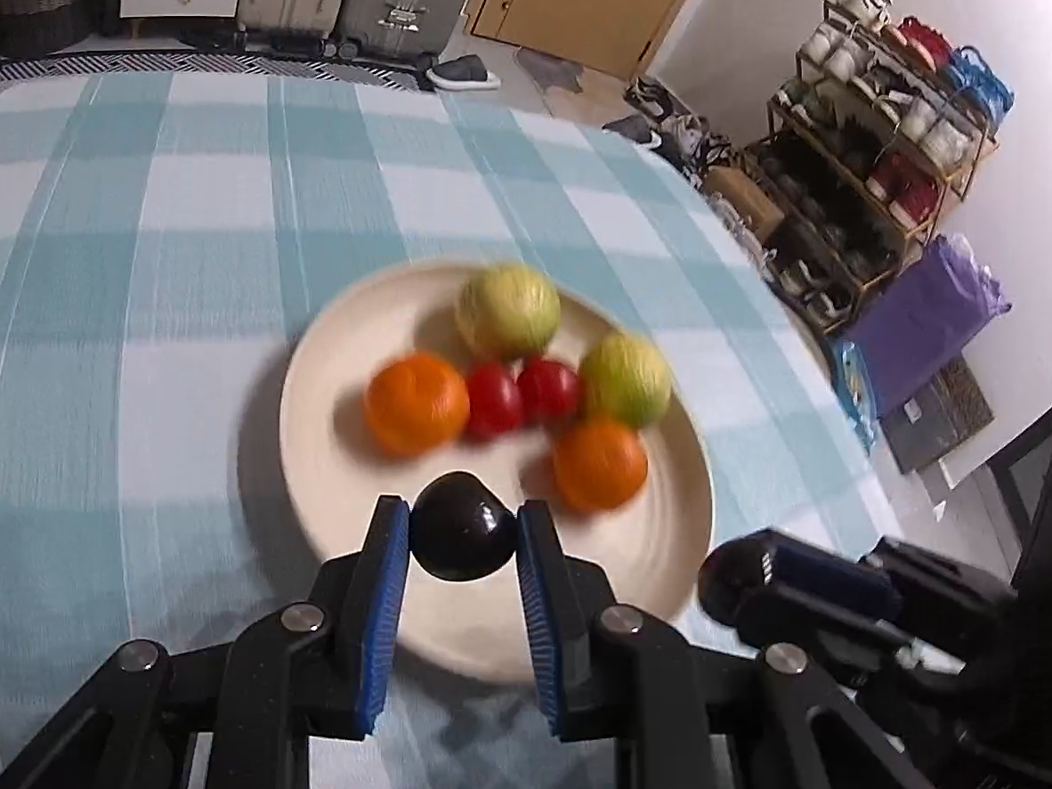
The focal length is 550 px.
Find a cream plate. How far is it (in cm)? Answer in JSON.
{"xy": [335, 385], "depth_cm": 23.1}
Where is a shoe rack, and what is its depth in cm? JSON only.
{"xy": [878, 126], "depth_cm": 124.1}
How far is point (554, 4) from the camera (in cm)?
229.8
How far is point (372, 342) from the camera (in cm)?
25.0
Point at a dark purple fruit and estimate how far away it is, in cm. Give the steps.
Pixel: (462, 538)
Opposite edges: (420, 493), (497, 570)
Size in pixels = sqrt((497 - 420)^2 + (570 - 493)^2) = 109 px
True size ≈ 2.6 cm
Depth = focal length * true size / size in pixels = 550 * 2.6 / 109 = 13.1 cm
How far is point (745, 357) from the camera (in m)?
0.386
